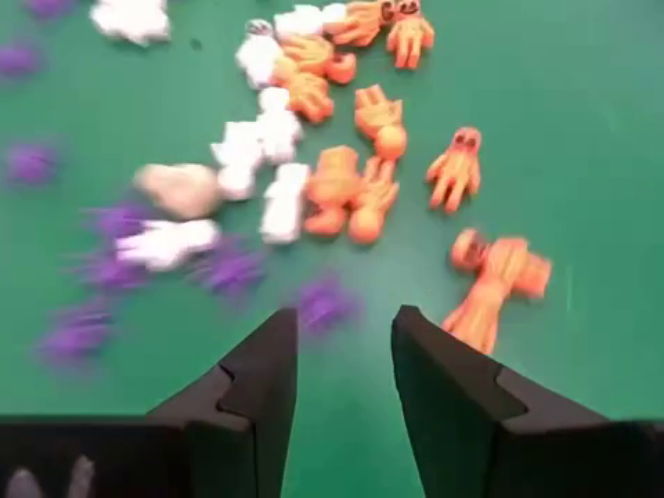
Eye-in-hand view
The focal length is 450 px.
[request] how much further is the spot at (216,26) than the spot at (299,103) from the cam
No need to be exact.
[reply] ~0.03 m.
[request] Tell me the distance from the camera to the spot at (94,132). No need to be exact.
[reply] ~0.21 m.
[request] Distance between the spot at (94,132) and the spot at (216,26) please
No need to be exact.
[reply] ~0.09 m.
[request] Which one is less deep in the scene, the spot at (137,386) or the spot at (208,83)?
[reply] The spot at (137,386).
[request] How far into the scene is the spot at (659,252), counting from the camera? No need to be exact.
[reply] ~0.17 m.
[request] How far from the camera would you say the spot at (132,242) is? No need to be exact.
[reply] ~0.18 m.
